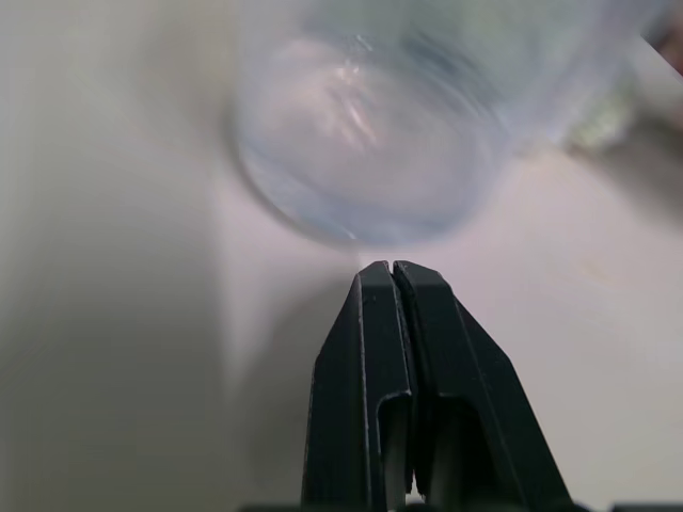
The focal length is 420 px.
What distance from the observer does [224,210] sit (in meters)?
0.120

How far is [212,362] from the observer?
0.313ft

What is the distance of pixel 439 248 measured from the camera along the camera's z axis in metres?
0.129

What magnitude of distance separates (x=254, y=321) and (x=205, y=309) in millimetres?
12

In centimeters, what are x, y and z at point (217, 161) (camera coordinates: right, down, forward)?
(-3.7, -2.9, 12.9)

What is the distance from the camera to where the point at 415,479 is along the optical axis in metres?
0.068

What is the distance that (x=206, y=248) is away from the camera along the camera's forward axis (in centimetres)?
11.2

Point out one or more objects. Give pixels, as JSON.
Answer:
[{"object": "small clear plastic tub", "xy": [363, 138]}]

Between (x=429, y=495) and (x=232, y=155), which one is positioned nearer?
(x=429, y=495)

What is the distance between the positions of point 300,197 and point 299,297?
0.111ft

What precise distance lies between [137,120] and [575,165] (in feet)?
0.565

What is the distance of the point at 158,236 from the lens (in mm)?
111

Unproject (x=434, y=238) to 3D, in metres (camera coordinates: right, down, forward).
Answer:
(0.030, -0.005, 0.131)

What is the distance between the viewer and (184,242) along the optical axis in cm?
11.2

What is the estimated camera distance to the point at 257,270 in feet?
0.367

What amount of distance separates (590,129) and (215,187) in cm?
17.4

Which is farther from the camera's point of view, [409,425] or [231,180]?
[231,180]

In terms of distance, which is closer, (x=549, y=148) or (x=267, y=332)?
(x=267, y=332)
